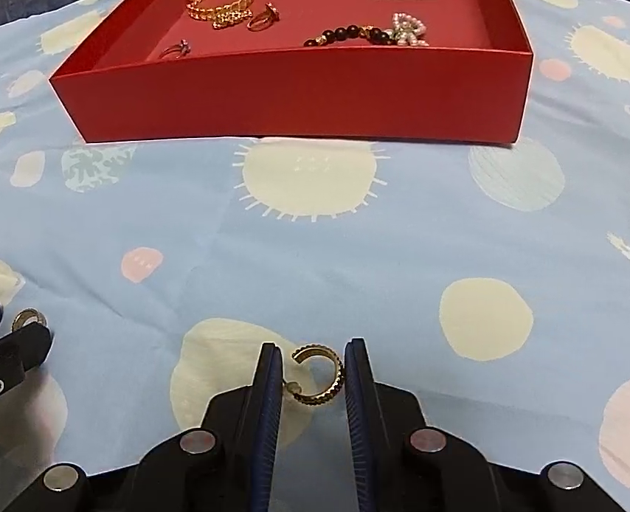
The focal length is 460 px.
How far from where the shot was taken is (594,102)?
208 mm

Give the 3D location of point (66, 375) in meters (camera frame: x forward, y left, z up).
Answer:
(0.159, 0.100, -0.049)

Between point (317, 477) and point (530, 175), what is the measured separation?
0.505 feet

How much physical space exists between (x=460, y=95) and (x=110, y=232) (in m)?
0.169

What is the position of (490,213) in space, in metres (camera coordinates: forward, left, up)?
(0.179, -0.073, 0.017)

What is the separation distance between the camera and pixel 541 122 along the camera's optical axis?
8.09 inches

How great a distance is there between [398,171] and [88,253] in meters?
0.147

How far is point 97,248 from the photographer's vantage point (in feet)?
0.634

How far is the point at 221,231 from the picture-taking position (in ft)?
0.624

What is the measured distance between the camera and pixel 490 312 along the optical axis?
0.510ft

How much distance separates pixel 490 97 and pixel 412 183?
0.169 ft

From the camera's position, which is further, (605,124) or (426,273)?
(605,124)

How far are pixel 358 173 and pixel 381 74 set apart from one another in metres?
0.045

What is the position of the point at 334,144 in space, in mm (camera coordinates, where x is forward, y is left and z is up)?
(209, -9, 52)

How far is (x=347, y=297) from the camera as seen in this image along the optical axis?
6.53 inches

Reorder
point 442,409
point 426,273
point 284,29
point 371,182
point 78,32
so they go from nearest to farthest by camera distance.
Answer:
1. point 442,409
2. point 426,273
3. point 371,182
4. point 284,29
5. point 78,32

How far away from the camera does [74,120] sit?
8.83 inches

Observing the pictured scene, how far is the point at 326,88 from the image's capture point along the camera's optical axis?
187mm

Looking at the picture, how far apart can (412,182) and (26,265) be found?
0.189 meters

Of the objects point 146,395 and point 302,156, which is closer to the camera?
point 146,395

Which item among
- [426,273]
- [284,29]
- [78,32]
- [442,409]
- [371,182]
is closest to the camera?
[442,409]

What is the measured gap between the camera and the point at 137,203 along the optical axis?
0.675 feet
